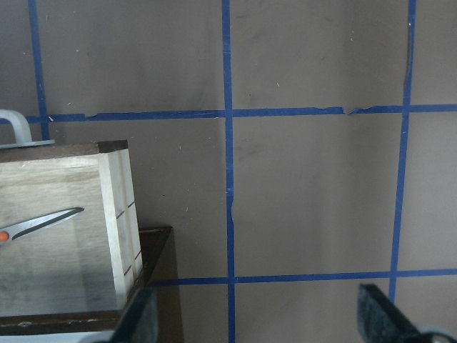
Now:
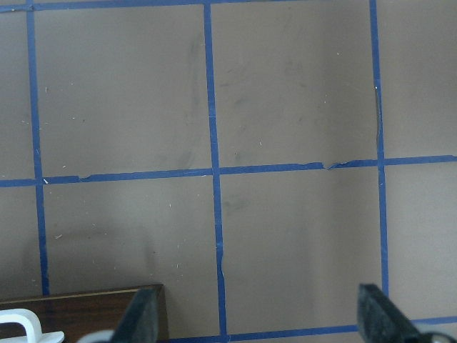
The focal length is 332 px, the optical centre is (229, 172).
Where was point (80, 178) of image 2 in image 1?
[86, 116]
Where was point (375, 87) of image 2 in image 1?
[409, 24]
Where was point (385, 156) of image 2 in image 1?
[411, 103]
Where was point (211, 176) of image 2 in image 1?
[224, 119]
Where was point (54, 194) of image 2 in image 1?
[60, 132]
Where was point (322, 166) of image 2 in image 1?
[342, 111]
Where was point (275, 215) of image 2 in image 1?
[289, 161]
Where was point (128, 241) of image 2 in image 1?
[137, 183]
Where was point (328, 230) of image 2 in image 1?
[343, 179]
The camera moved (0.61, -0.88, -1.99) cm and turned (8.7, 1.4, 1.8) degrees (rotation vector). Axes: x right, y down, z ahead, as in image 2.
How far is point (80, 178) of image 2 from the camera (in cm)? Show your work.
Same point in image 1: (86, 116)
Lens distortion: small
With the camera's turn undone = (86, 116) rotated by (-8.7, -1.4, -1.8) degrees = (77, 171)
Parallax in y = 171 - 178 = -7 px, too small to triangulate
Depth by eye ≈ 45.9 cm
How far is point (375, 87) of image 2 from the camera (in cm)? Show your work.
Same point in image 1: (409, 24)
Lens distortion: small
With the camera's turn undone = (409, 24) rotated by (-8.7, -1.4, -1.8) degrees = (386, 77)
Parallax in x = 386 - 375 = 11 px
Pixels from centre = 386 - 229 = 157 px
Depth = (focal length × move right - pixels from centre × move ahead) / parallax = (332 × 0.61 - 157 × (-1.99)) / 11 = (202.52 - (-312.43)) / 11 = 514.95 / 11 = 46.8 cm
